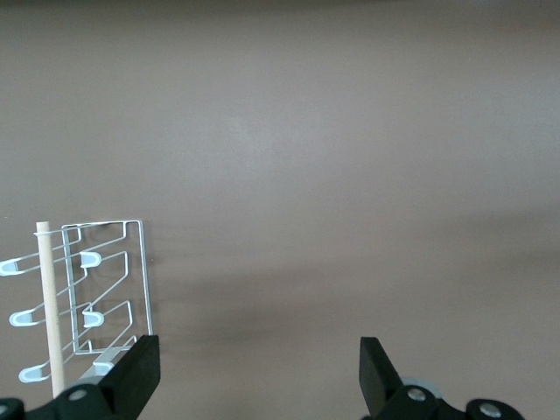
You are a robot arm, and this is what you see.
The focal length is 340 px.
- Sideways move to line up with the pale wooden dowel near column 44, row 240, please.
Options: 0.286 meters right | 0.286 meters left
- 0.286 meters left
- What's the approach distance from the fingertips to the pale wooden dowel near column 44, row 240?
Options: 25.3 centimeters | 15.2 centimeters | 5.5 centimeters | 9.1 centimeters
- 25.3 centimeters
